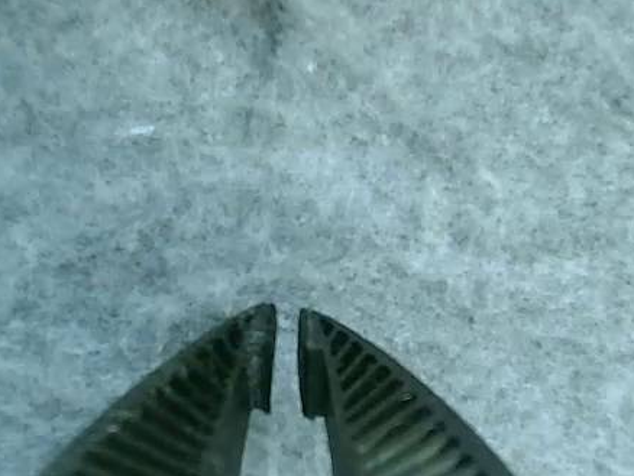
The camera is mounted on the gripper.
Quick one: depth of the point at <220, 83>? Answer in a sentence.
It's about 13.6 cm away.
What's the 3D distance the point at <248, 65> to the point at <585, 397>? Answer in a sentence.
I get 10.0 cm.
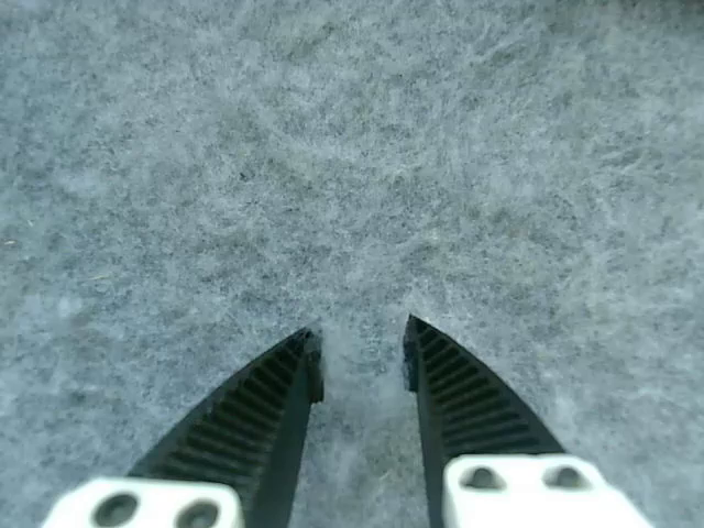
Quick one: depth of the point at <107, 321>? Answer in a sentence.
It's about 13.3 cm away.
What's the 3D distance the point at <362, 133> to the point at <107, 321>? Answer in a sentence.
I get 8.5 cm.
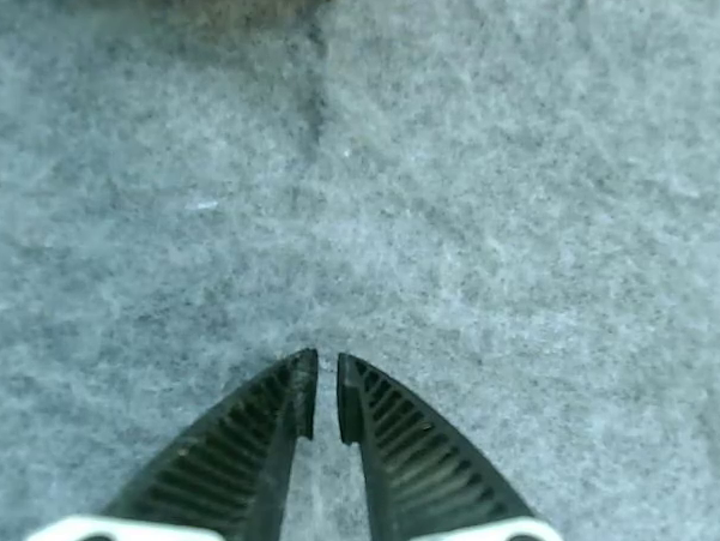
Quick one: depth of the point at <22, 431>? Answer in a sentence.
It's about 12.5 cm away.
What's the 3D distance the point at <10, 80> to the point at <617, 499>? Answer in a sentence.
I get 18.4 cm.
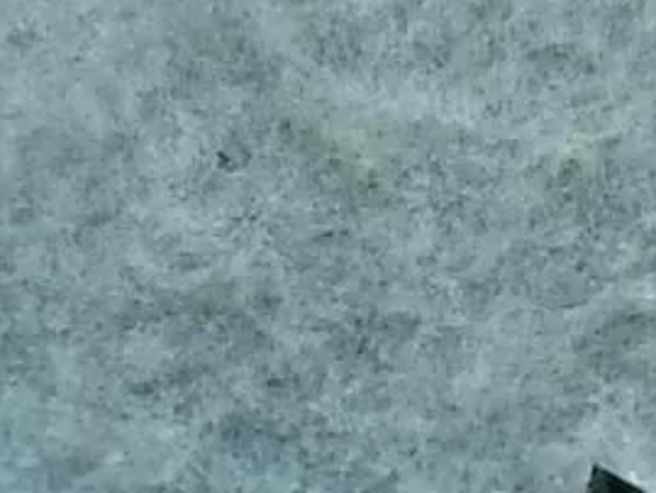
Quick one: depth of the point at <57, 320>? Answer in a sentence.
It's about 13.9 cm away.
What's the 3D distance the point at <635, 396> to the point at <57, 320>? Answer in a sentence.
I get 7.0 cm.
